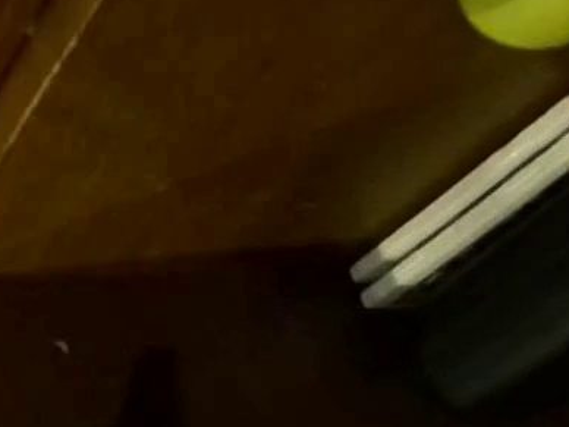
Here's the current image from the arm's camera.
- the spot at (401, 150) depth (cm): 32.6
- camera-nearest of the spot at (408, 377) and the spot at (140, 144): spot at (140, 144)
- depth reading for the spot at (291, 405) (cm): 34.6
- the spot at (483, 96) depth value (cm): 30.9
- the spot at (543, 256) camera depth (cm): 33.3
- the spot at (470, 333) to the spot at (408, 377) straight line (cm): 3.4
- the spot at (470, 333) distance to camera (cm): 35.5
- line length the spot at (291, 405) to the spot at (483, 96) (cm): 11.6
